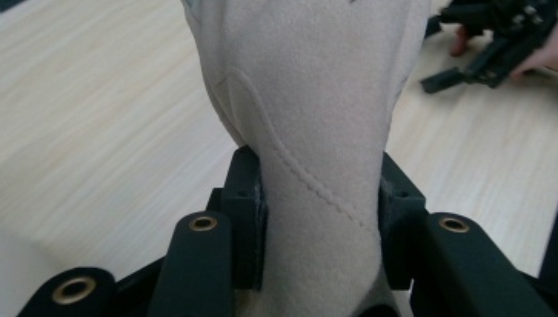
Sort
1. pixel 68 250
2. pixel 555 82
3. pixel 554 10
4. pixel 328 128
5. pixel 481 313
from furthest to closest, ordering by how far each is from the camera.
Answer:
pixel 555 82
pixel 554 10
pixel 68 250
pixel 328 128
pixel 481 313

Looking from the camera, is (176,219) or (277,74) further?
(176,219)

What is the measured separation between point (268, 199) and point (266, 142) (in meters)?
0.014

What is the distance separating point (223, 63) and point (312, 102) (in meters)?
0.030

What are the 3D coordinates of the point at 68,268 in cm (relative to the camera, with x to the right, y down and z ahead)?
(-16.5, 8.6, 26.0)

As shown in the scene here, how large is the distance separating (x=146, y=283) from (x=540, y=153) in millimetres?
425

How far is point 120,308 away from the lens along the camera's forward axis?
63mm

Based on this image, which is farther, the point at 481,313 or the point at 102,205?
the point at 102,205

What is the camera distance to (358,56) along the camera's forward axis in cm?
7.9

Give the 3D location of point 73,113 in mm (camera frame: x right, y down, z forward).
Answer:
(-200, -44, 319)

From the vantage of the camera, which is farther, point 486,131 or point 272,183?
point 486,131

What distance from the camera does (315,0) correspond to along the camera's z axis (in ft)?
0.262

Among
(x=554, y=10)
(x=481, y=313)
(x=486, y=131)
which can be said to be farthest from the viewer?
(x=486, y=131)

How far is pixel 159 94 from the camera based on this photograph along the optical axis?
33.9 centimetres

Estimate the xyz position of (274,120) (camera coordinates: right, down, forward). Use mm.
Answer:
(-1, -9, 80)

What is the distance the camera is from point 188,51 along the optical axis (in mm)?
369

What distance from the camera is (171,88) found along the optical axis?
0.344 meters

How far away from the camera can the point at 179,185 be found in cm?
29.8

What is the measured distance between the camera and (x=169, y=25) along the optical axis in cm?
38.4

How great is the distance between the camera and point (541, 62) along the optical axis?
0.339 meters

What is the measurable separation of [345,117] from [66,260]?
27.4 centimetres

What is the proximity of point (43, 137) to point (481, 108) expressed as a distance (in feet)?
1.503

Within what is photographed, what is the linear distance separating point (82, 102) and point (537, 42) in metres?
0.446
